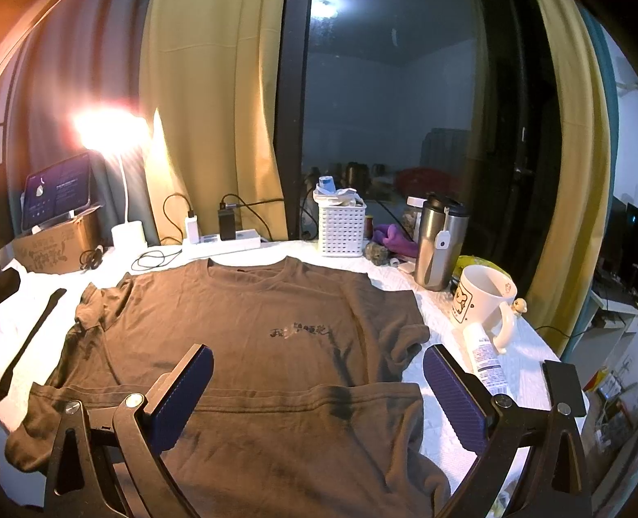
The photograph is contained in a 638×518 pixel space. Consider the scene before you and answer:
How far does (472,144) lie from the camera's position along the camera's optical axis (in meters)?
0.77

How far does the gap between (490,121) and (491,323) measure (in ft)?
2.98

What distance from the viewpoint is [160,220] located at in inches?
22.80

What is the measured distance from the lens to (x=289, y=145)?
587 mm

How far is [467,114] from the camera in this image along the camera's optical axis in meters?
0.71

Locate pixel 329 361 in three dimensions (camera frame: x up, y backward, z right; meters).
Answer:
(-0.123, -0.287, 0.013)

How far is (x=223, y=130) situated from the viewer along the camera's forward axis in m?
0.52

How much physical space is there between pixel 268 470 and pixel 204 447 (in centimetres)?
6.9

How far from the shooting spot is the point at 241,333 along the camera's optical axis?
33.9 centimetres

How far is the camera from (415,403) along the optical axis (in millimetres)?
228

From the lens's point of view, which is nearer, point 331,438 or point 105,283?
point 331,438

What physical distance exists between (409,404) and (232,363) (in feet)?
0.72

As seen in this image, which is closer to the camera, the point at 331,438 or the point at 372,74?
the point at 331,438

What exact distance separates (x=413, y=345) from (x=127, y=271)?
1.986ft

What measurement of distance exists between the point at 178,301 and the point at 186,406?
14.88 inches

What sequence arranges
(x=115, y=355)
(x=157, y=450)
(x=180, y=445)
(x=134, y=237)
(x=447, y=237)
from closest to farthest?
(x=157, y=450)
(x=180, y=445)
(x=115, y=355)
(x=447, y=237)
(x=134, y=237)

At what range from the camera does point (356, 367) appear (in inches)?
11.17

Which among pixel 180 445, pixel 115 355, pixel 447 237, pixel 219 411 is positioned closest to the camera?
pixel 180 445

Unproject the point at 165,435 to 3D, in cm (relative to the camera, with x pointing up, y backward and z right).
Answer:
(-5.5, -5.4, -4.9)

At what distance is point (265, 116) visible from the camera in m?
0.46

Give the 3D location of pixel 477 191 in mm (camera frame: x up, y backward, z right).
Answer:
(291, -875, 653)

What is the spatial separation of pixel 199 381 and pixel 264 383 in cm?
20.5

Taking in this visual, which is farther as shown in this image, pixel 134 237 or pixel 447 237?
pixel 134 237
